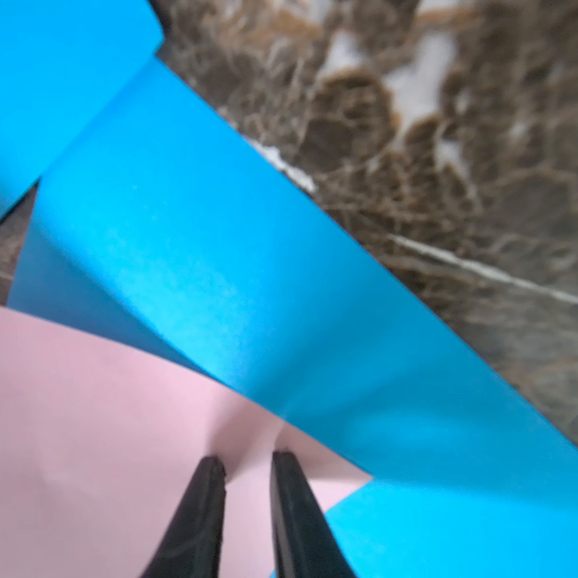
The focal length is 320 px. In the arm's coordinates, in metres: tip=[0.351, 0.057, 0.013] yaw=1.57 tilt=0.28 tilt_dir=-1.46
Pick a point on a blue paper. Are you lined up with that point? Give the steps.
Blue paper: pixel (182, 256)
Where the gripper would land: (249, 465)
Gap right in the picture ~ -0.015 m
Gap up in the picture ~ 0.062 m
Picture right, in the arm's axes = (cos(yaw), sin(yaw)) = (cos(1.57), sin(1.57)) = (0.001, 1.000)
Picture up, in the arm's axes = (-sin(yaw), cos(yaw)) = (-1.000, 0.001)
Move = gap right * picture right + gap up * picture up = -0.015 * (0.001, 1.000) + 0.062 * (-1.000, 0.001) = (-0.062, -0.015) m
New position = tip + move = (0.351, 0.057) + (-0.062, -0.015) = (0.289, 0.042) m
Distance to move = sqrt((-0.062)**2 + (-0.015)**2) = 0.064 m
Lined up (within 0.02 m)? 0.064 >= 0.02, so no
